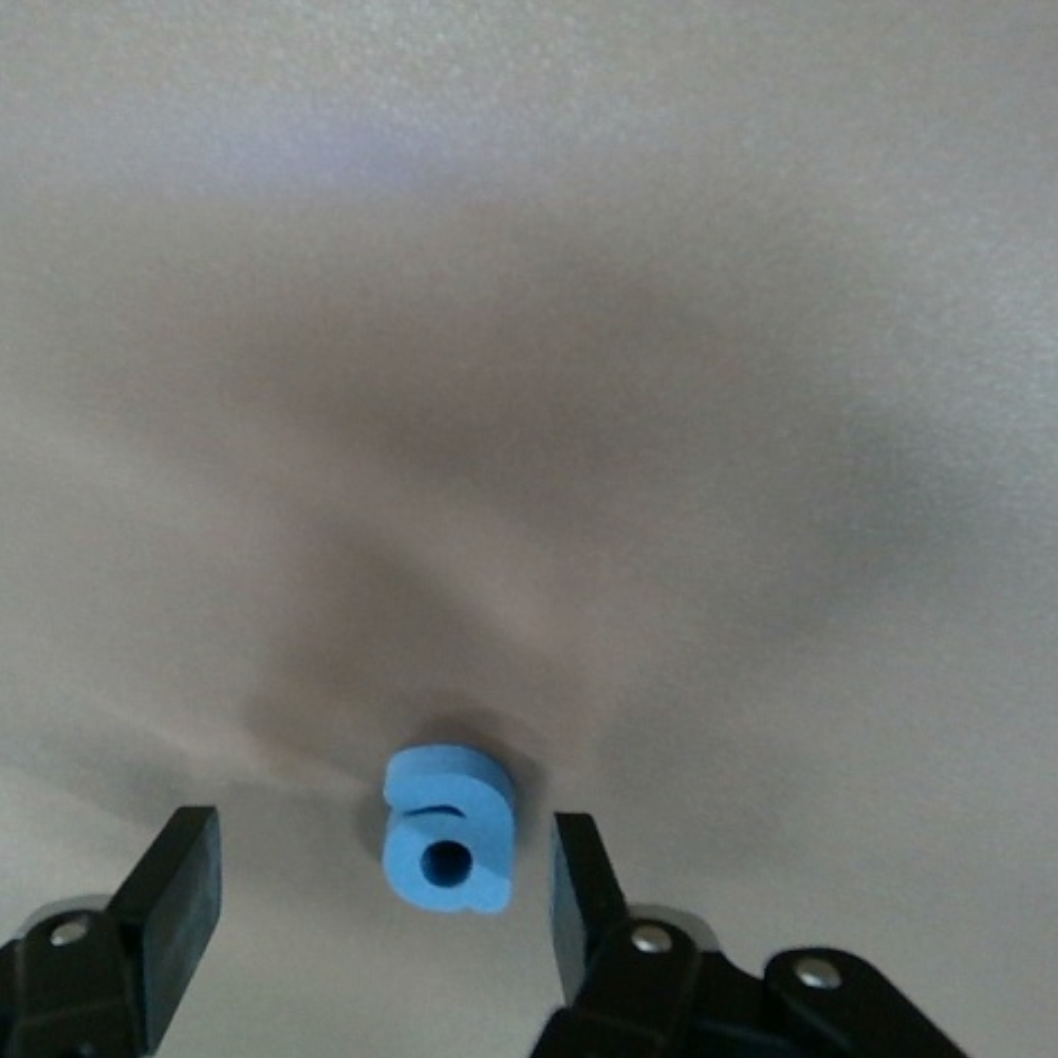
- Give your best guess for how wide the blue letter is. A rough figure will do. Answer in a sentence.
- The blue letter has a width of 2 cm.
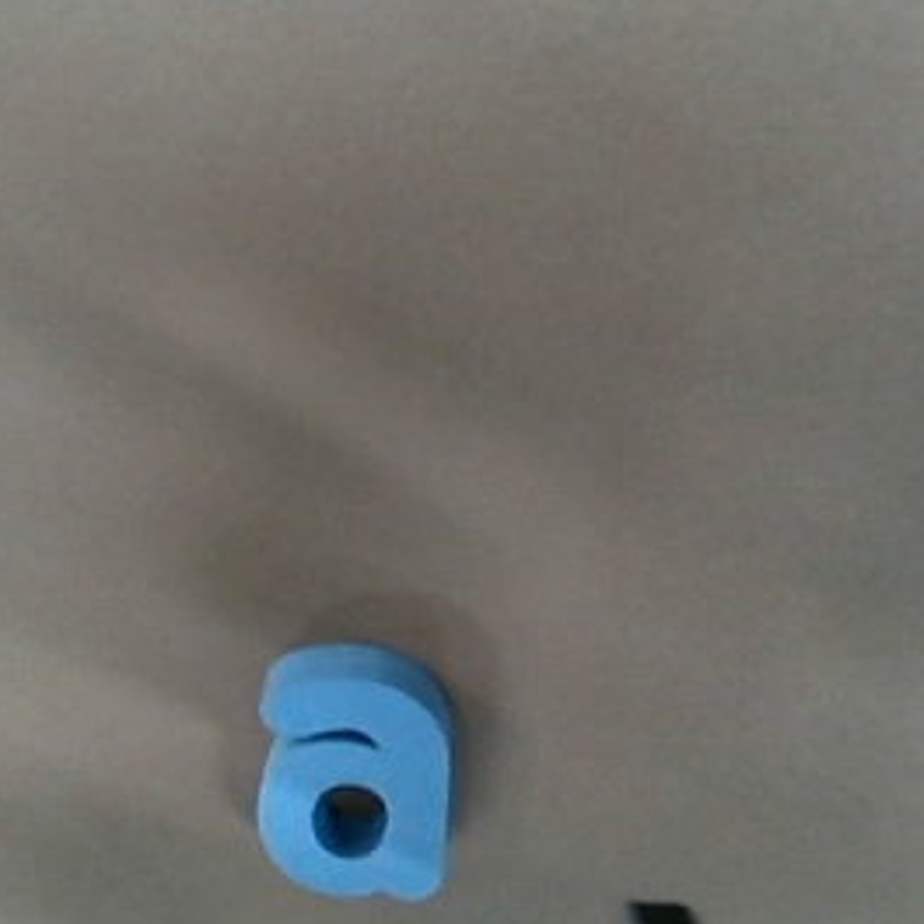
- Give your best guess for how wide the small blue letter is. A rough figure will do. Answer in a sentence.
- The small blue letter has a width of 2 cm.
